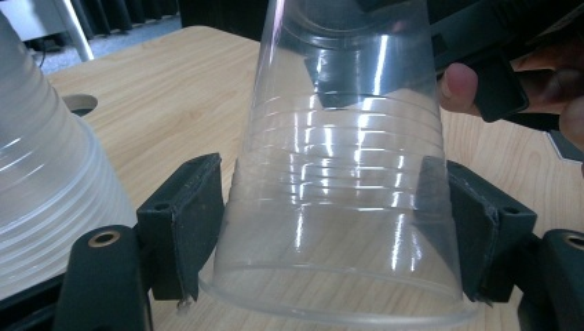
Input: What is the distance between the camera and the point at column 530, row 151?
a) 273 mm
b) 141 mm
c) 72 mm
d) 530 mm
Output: a)
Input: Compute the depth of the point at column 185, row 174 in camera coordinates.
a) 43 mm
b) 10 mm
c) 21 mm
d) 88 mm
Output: d)
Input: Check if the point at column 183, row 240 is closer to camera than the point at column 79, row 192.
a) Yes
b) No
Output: a)
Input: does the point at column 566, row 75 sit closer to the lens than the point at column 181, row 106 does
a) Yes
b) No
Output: a)
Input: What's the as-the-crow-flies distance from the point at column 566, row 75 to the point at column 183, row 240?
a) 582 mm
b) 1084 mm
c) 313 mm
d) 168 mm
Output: d)
